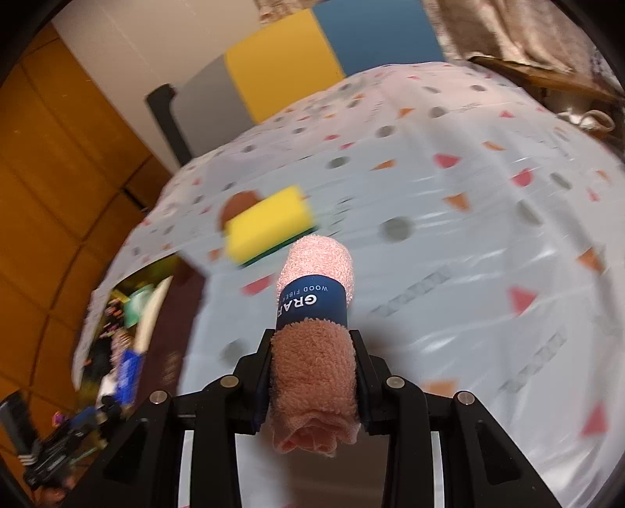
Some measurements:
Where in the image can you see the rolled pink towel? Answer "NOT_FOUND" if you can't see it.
(316, 313)
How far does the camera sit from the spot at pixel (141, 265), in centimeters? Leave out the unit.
46.1
